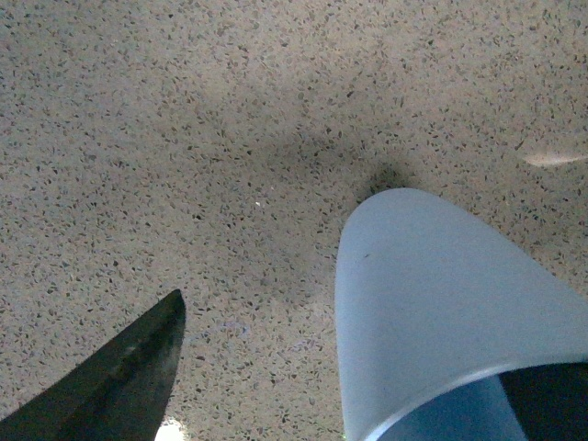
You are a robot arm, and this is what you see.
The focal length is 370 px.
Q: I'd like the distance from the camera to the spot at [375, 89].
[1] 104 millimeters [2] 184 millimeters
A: 2
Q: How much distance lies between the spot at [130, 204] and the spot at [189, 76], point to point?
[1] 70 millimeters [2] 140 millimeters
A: 1
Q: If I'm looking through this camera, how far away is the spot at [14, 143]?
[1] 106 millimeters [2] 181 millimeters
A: 2
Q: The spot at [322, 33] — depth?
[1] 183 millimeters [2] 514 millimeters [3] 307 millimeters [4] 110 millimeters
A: 1
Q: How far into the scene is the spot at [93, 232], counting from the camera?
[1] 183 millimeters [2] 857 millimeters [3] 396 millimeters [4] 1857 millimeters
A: 1
